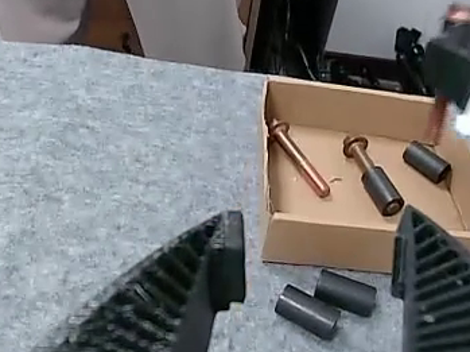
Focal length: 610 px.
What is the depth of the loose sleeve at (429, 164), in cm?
42.9
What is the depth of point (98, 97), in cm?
48.7
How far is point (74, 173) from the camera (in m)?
0.417
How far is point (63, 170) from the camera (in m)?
0.417
